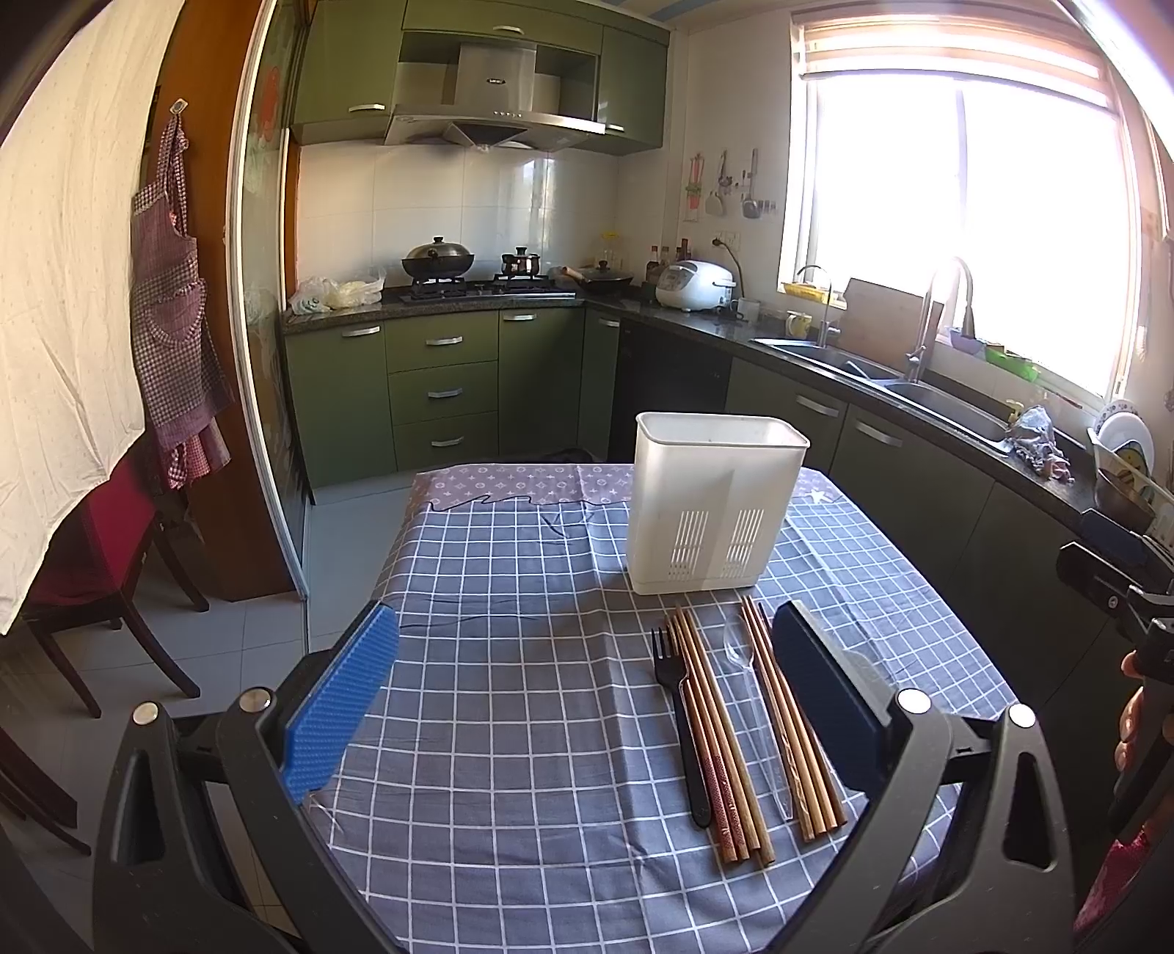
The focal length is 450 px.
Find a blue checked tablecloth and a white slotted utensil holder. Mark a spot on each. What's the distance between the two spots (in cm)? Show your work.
Blue checked tablecloth: at (514, 661), depth: about 33.4 cm
White slotted utensil holder: at (716, 503), depth: about 36.2 cm
Offset across the image: about 20.5 cm
Depth offset = 36.2 - 33.4 = 2.8 cm
Straight-line distance = sqrt(offset across the image^2 + depth offset^2) = sqrt(20.5^2 + 2.8^2) = 20.7 cm
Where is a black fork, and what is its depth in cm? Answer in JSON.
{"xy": [679, 720], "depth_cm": 29.1}
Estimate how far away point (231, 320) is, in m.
0.81
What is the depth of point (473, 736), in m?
0.27
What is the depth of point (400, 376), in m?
1.67
